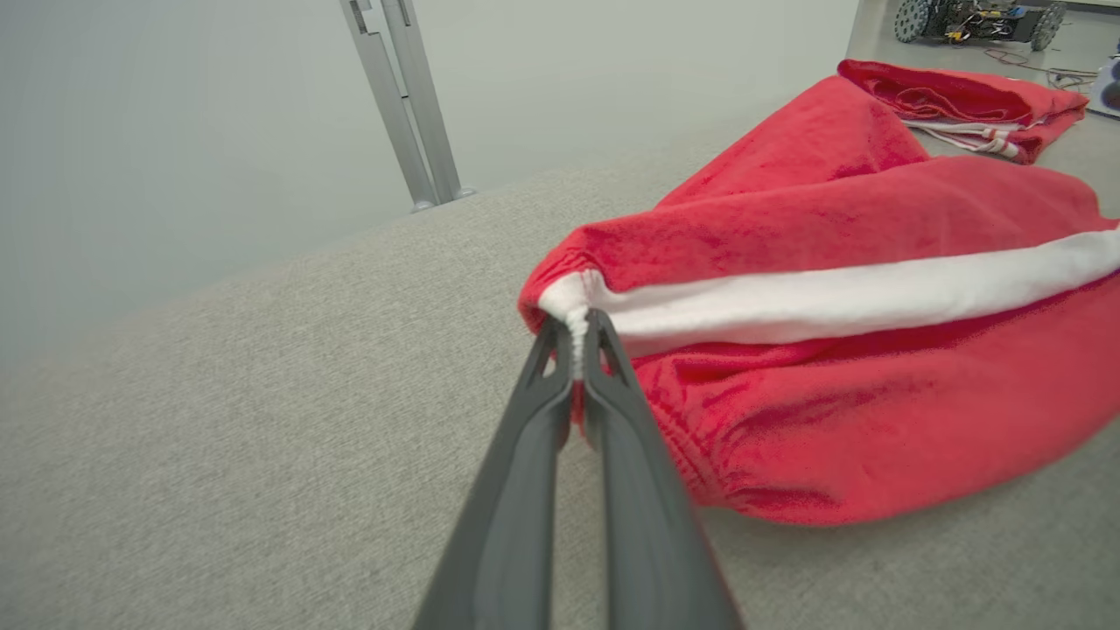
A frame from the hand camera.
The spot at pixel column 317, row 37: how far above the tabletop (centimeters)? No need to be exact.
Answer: about 11 cm
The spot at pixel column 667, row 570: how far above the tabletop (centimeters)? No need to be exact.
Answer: about 9 cm
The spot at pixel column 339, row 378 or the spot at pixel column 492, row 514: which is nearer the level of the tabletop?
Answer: the spot at pixel column 339, row 378
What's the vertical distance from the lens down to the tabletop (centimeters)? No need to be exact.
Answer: about 15 cm
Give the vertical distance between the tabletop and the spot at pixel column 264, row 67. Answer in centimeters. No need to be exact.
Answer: about 9 cm
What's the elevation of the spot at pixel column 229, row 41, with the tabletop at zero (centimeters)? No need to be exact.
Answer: about 12 cm
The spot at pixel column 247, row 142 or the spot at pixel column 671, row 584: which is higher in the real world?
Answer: the spot at pixel column 671, row 584
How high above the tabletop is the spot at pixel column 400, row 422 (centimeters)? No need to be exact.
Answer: about 0 cm
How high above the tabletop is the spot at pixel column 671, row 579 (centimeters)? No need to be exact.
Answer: about 9 cm
